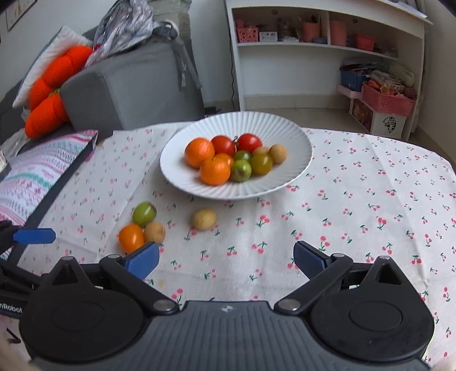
Wider than 60 mm? I mean the green fruit located at x=241, y=169. Yes or no?

no

Estimate depth: the white ribbed plate located at x=273, y=129. Use millimeters. Number only.

326

what's the real distance the pink basket located at x=382, y=103 to the green fruit located at x=241, y=169
Use millimeters. Number only.

997

camera to the green fruit located at x=241, y=169 distance pls
Use millimeters. Number only.

253

Of the two, the orange tomato located at x=200, y=149 and the pink basket located at x=382, y=103, which is closest to the camera?

orange tomato

